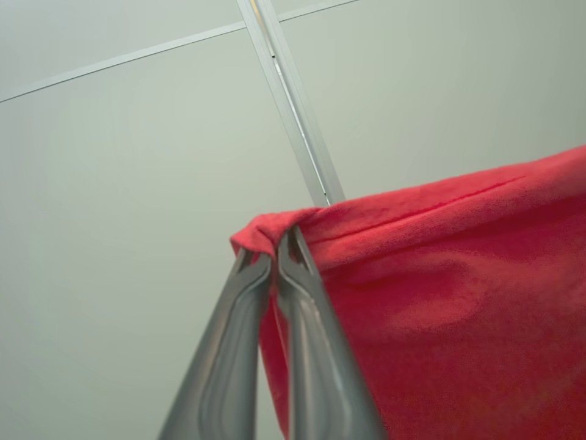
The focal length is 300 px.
Could you estimate how far the surface at (289, 157) is from the camera? Roughly is fine.
approx. 652 mm
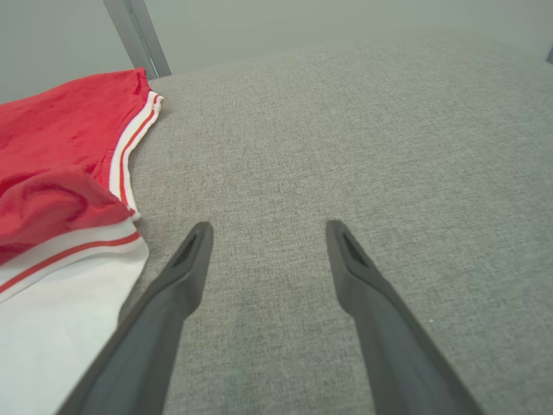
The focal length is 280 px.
Could you estimate how far the surface at (178, 220) is from the camera? Roughly is fine.
approx. 165 mm
